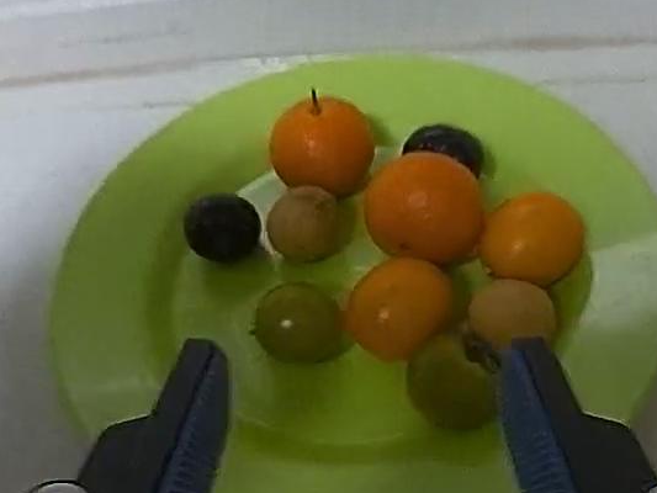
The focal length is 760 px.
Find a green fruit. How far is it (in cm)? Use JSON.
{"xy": [300, 319], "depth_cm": 23.0}
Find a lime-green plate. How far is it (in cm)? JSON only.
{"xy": [109, 329], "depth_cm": 24.5}
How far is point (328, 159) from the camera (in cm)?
27.9
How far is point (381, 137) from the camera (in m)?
0.31
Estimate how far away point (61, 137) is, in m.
0.35
